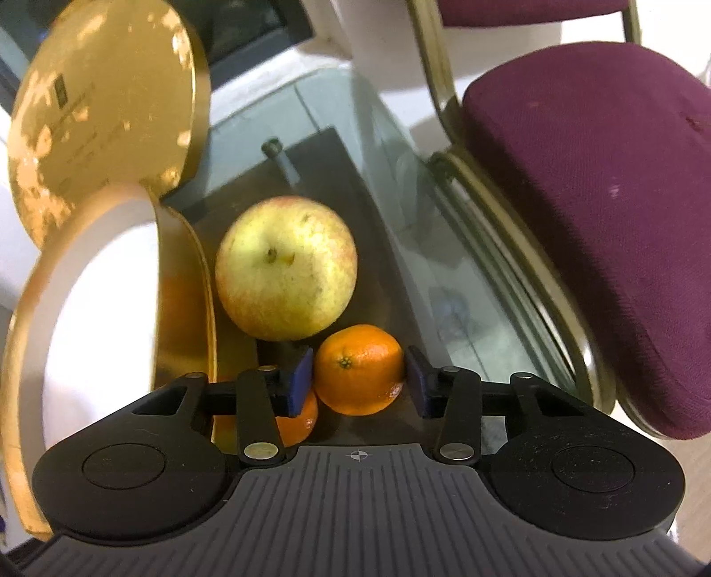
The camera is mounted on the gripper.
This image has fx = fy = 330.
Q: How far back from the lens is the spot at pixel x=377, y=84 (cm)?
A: Around 38.8 centimeters.
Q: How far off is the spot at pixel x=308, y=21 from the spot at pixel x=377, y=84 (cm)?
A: Around 16.0 centimeters.
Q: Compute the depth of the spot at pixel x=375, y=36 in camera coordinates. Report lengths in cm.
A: Around 32.3 centimeters.
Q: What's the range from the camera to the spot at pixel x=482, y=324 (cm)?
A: Around 21.9 centimeters.
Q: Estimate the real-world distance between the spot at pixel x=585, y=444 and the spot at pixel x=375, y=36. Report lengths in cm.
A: Around 43.8 centimeters.
